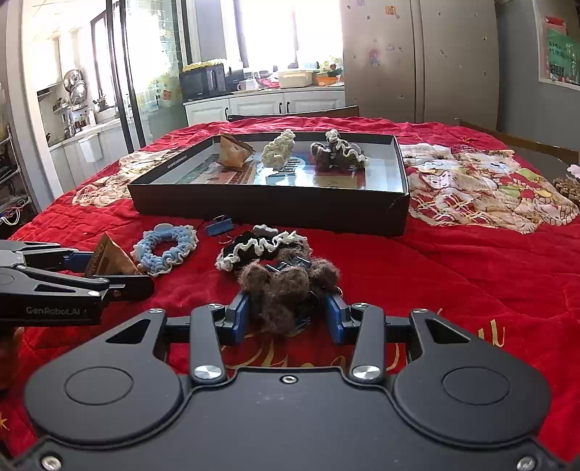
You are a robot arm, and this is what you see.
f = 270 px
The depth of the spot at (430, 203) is 27 centimeters.
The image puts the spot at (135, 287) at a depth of 17 centimeters.
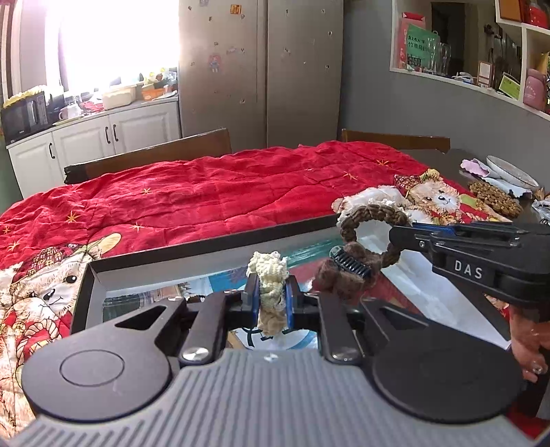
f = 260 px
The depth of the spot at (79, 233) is 28 centimeters.
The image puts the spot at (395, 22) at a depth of 89 centimeters.
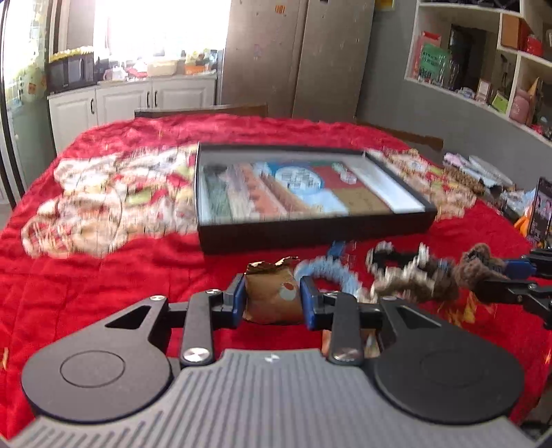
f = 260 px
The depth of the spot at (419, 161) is 60 centimeters.
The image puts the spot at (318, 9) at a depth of 113 centimeters.
